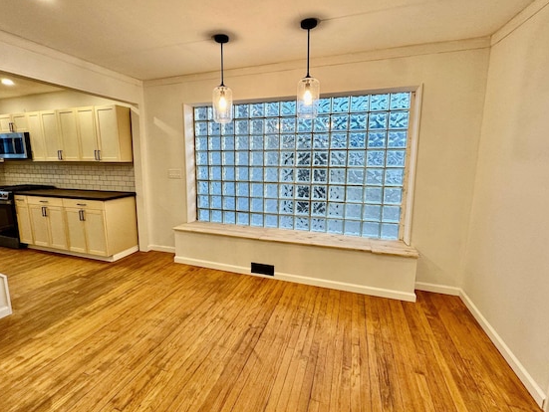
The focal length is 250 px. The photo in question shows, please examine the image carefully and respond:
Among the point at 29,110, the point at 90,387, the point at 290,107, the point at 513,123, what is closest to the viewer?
the point at 90,387

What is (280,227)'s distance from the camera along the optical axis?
3.33m

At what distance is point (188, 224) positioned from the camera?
3.49 m

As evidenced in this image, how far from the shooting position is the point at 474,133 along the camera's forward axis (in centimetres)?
252

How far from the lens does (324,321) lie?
230cm

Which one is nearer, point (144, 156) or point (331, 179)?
point (331, 179)

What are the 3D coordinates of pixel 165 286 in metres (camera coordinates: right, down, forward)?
(-1.23, 0.89, 2.79)

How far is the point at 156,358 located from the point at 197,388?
0.42 m

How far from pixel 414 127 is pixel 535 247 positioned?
144 cm

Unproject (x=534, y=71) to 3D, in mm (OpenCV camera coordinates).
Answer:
(1767, -929, 1818)

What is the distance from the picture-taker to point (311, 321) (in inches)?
90.4

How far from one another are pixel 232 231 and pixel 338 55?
2324mm

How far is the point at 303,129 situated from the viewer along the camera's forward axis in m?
3.03

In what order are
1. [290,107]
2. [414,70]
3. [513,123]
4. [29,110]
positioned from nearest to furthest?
1. [513,123]
2. [414,70]
3. [290,107]
4. [29,110]

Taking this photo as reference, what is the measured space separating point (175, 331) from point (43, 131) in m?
3.89

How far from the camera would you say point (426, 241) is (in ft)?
9.11

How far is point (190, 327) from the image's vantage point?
2.13 metres

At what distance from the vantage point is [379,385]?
1.67 meters

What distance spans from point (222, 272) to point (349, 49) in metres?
2.87

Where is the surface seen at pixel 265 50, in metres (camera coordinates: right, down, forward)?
(-0.10, -1.58, 2.50)

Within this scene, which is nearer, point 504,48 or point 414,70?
point 504,48

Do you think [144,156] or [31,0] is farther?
[144,156]

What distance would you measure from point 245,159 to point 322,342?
2233mm
